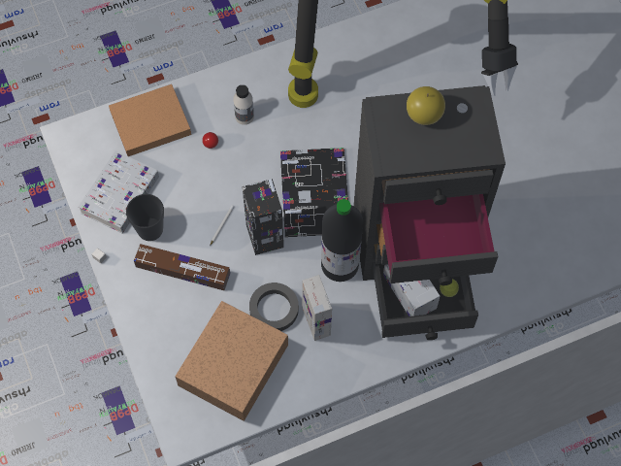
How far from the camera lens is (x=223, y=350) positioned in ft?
8.481

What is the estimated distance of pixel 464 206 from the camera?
245.8 centimetres

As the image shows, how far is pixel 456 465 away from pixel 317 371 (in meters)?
0.734

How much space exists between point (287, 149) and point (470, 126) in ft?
2.217

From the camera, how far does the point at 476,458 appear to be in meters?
3.219

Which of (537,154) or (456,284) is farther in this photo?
(537,154)

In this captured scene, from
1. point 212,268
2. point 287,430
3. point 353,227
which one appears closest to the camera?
point 353,227

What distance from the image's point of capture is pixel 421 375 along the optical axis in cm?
338.1

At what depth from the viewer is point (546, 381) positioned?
8.896ft

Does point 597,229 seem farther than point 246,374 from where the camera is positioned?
Yes

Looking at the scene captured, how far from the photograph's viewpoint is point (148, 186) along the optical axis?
2.808 metres

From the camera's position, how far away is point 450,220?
2.444 m

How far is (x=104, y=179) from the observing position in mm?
2803

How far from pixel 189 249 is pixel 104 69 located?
124.9 cm

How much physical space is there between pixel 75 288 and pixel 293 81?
102.2 cm

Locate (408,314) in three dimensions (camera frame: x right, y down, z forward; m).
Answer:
(0.221, 0.183, 2.674)

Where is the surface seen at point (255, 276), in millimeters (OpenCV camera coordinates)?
(-127, 100, 2736)
